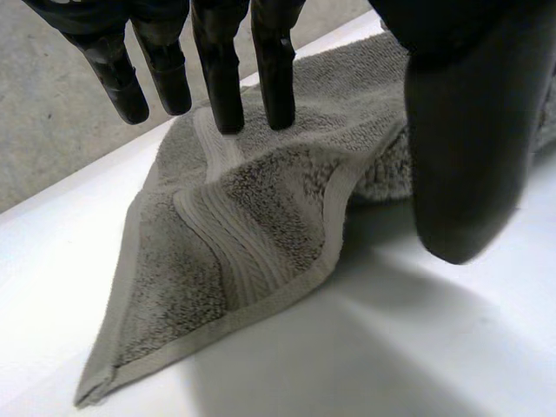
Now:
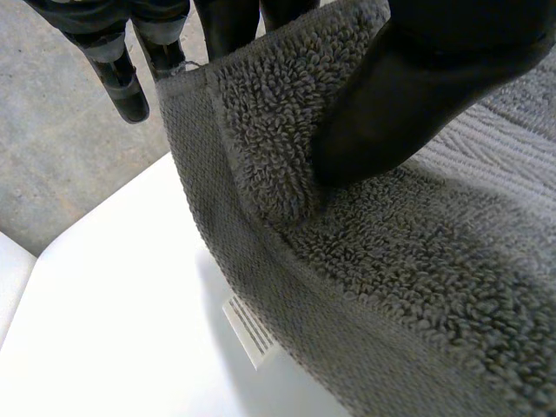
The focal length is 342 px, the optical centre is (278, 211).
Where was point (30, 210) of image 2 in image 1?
out of view
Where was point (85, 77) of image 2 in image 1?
out of view
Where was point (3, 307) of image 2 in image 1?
out of view
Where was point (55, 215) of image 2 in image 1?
out of view
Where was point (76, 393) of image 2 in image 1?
out of view
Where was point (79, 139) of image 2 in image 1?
out of view
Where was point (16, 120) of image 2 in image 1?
out of view
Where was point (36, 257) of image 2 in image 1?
out of view
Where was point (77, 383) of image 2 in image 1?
out of view
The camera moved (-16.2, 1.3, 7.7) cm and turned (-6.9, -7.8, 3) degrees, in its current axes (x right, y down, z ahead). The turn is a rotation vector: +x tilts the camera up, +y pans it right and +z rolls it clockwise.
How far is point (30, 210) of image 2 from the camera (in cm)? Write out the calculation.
In image 1: out of view, so can't triangulate
Depth: about 51.5 cm
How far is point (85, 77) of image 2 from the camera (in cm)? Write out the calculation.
In image 1: out of view, so can't triangulate
Depth: about 48.6 cm
